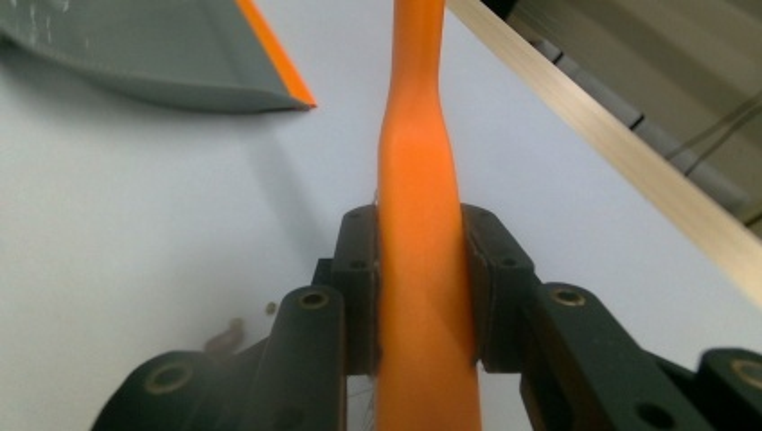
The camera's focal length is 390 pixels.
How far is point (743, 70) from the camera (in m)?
0.98
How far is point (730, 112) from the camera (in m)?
1.02
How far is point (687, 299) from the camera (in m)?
0.22
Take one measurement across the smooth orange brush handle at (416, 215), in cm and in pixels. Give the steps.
Actual size ≈ 1.9 cm
Edge pixels: (380, 215), (460, 215)
Size in the image = 460 - 380 = 80 px
